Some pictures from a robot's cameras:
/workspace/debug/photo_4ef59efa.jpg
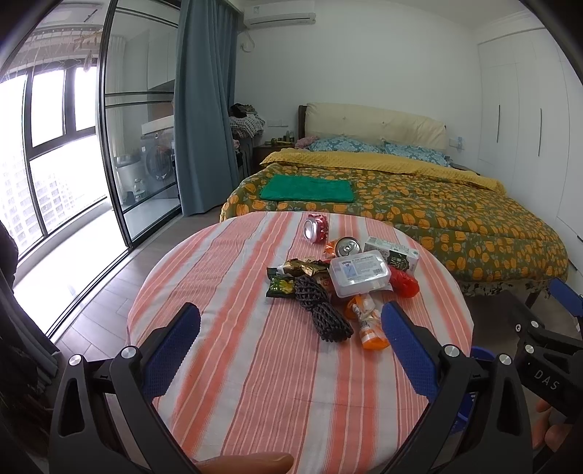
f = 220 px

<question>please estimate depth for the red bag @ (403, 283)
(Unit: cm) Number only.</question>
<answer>34.2</answer>
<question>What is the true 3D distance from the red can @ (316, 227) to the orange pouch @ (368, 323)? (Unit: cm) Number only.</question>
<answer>26.9</answer>
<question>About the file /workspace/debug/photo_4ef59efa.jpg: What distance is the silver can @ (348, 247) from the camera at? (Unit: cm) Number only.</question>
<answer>43.2</answer>
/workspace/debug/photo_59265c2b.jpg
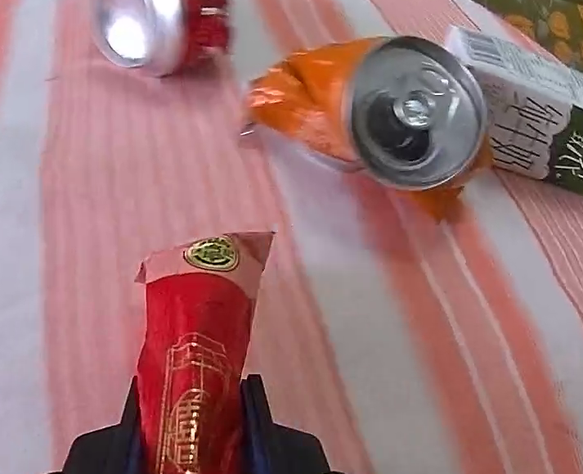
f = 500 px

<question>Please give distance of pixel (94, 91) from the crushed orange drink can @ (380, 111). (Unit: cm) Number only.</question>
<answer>12.7</answer>
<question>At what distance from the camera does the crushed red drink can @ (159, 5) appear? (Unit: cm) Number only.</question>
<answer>18.1</answer>
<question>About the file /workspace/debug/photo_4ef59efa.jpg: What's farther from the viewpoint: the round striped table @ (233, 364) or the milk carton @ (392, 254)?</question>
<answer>milk carton</answer>
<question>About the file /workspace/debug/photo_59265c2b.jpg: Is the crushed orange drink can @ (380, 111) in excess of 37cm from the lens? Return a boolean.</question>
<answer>false</answer>
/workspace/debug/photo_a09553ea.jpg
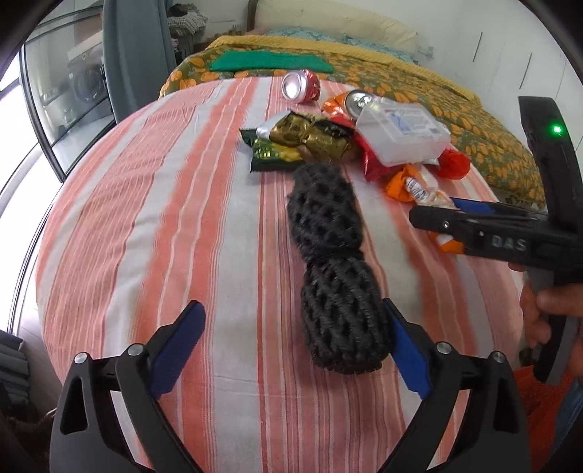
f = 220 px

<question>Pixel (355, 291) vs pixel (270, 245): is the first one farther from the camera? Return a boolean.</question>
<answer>false</answer>
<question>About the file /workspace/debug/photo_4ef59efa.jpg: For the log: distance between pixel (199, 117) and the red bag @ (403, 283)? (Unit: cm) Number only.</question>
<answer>192.3</answer>
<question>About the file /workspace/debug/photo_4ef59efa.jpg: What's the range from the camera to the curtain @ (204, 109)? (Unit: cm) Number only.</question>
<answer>157.3</answer>
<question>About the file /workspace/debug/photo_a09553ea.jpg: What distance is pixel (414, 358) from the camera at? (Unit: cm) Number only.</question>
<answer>6.9</answer>
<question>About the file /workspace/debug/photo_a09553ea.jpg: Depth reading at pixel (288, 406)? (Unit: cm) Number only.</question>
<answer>9.7</answer>
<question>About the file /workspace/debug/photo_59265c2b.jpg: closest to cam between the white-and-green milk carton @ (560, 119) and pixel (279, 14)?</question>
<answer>white-and-green milk carton @ (560, 119)</answer>
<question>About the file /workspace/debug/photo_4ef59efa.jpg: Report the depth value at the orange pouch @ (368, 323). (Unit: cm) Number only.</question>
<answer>28.8</answer>
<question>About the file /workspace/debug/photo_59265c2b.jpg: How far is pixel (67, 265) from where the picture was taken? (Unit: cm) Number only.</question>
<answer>15.0</answer>
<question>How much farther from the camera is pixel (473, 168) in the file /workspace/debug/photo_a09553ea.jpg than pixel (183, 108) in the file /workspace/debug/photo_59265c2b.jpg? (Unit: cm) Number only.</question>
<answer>8.2</answer>
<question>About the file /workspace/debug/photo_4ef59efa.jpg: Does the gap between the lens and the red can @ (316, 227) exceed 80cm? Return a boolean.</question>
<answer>false</answer>
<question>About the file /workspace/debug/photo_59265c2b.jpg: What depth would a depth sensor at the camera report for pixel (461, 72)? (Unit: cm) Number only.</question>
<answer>16.1</answer>
